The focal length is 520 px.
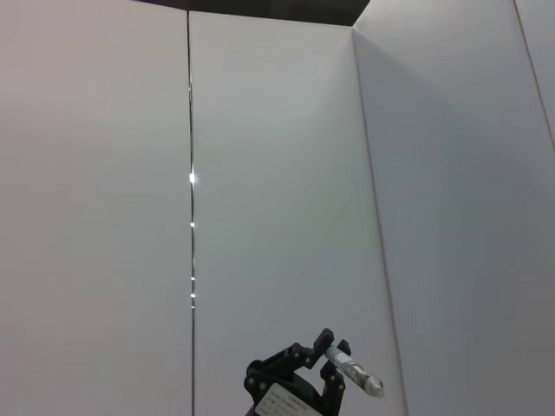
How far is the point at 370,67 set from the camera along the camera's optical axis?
1059mm

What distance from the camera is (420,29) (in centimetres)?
90.6

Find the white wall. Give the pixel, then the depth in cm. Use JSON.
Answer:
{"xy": [277, 173], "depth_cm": 98.7}

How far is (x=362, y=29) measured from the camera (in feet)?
3.614

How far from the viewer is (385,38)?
3.319 feet

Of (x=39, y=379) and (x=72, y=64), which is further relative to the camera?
(x=72, y=64)

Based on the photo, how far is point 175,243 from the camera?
0.897 meters

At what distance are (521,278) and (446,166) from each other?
0.720 feet

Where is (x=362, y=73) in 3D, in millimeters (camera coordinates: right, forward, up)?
(163, 1093, 283)

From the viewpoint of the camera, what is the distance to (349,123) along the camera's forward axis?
3.474 ft

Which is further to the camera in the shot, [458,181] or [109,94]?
[109,94]

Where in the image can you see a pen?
(355, 372)

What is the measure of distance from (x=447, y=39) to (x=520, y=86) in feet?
0.601

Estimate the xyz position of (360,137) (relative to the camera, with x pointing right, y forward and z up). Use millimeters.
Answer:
(155, 1054, 145)

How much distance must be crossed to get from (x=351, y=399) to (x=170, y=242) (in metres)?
0.399

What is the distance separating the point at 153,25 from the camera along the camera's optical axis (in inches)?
39.90

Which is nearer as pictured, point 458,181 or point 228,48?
point 458,181

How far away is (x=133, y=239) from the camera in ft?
2.884

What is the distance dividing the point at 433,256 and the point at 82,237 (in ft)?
1.841
